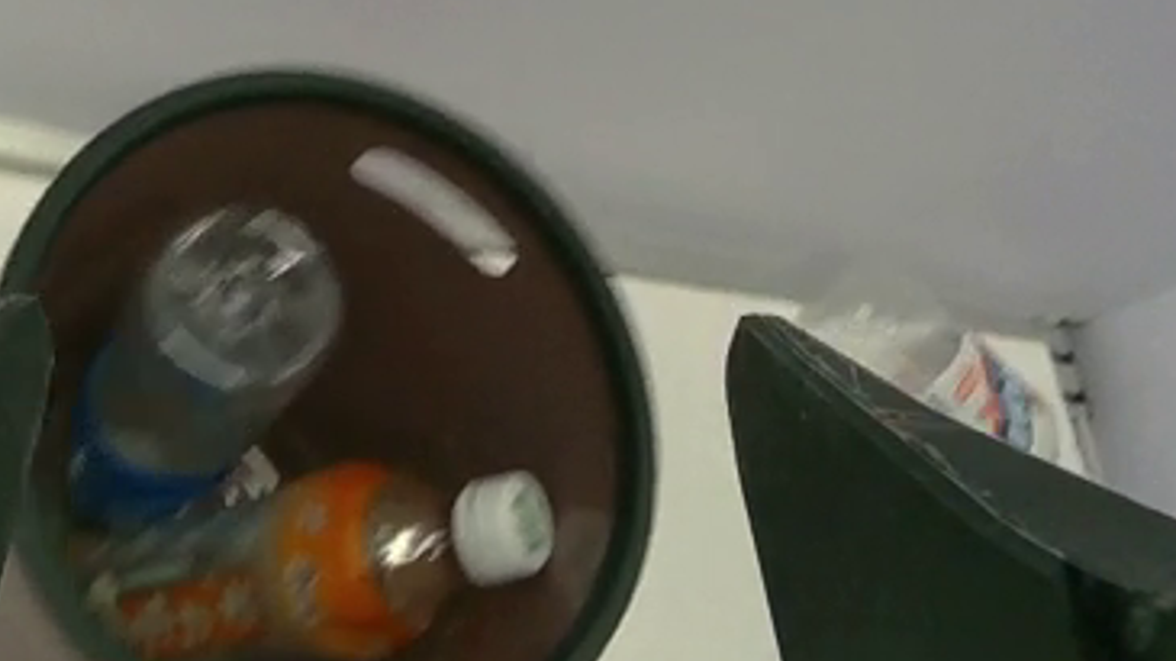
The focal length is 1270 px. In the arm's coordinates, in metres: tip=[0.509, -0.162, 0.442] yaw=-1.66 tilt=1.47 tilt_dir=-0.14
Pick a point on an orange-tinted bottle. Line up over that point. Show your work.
Orange-tinted bottle: at (336, 569)
Spot straight below the gripper: (49, 646)
Error right in the picture ≈ 0.089 m
Error up in the picture ≈ 0.042 m
Picture right, in the arm's axes = (cos(yaw), sin(yaw)) = (cos(-1.66), sin(-1.66)) = (-0.089, -0.996)
Picture up, in the arm's axes = (-sin(yaw), cos(yaw)) = (0.996, -0.089)
Move = error right · picture right + error up · picture up = 0.089 · (-0.089, -0.996) + 0.042 · (0.996, -0.089) = (0.034, -0.092) m
Target = tip + move = (0.509, -0.162) + (0.034, -0.092) = (0.543, -0.254) m
Length of the move = √(0.034² + (-0.092)²) = 0.098 m
Already lined up (within 0.02 m)? 0.098 ≥ 0.02, so no
